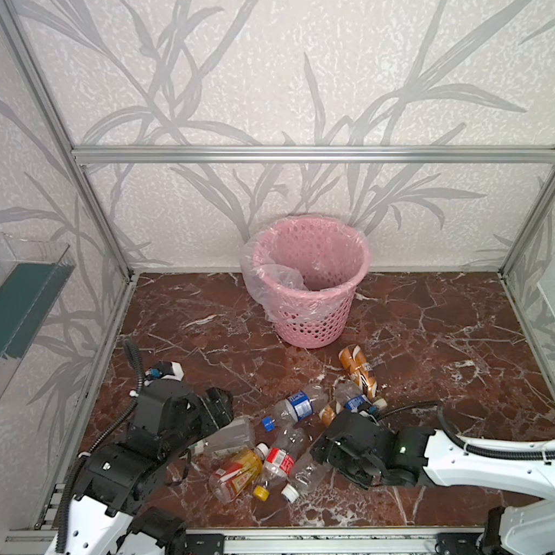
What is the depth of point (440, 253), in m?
1.259
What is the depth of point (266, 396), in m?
0.973
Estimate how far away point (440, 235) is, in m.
1.205
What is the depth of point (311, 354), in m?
1.046
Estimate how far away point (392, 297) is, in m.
1.179
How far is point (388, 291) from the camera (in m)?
1.192
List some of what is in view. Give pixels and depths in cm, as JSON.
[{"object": "pink perforated plastic bin", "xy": [307, 270], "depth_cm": 111.0}, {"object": "clear bottle blue cap", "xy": [301, 405], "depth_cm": 89.4}, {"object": "clear plastic bin liner", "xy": [293, 265], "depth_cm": 108.7}]
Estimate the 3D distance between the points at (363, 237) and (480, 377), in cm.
46.2
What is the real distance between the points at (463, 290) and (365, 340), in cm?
36.5
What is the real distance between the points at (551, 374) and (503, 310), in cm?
20.6
